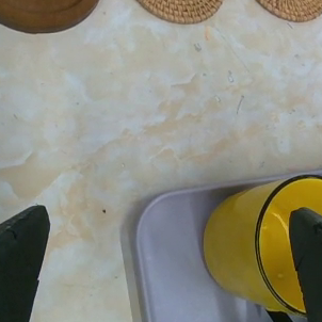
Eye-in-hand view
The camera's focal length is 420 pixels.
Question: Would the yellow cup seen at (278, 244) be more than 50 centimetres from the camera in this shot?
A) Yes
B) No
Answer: B) No

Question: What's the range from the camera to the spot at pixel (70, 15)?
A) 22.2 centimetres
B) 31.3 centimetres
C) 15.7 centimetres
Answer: B) 31.3 centimetres

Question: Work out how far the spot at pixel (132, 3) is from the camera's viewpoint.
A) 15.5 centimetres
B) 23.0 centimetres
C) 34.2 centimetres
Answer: C) 34.2 centimetres

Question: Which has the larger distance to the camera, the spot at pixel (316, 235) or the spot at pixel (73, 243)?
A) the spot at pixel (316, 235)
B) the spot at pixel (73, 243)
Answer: B) the spot at pixel (73, 243)

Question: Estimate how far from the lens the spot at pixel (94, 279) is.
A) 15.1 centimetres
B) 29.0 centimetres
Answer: B) 29.0 centimetres

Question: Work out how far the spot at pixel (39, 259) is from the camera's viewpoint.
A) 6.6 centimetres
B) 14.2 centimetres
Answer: B) 14.2 centimetres

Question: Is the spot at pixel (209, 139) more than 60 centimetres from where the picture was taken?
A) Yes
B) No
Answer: B) No

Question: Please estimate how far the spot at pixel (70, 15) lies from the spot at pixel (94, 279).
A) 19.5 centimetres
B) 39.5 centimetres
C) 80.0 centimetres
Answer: A) 19.5 centimetres

